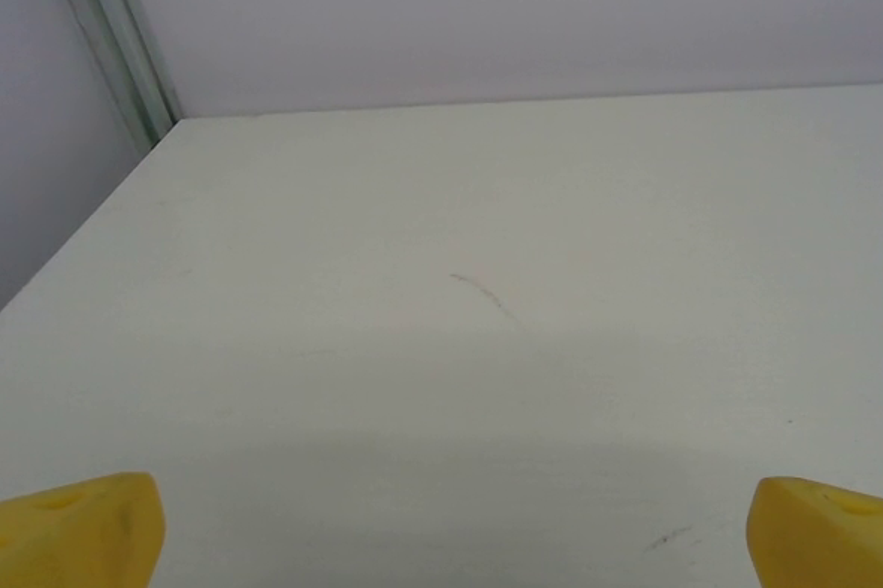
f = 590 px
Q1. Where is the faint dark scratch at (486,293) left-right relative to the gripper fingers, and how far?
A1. Right 0.014 m

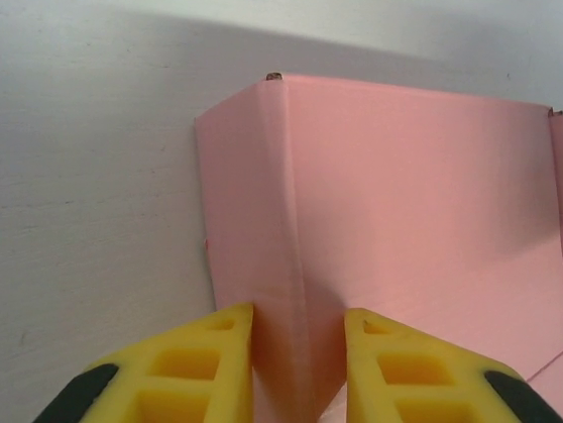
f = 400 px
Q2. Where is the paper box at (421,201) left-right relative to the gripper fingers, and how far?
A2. Right 0.033 m

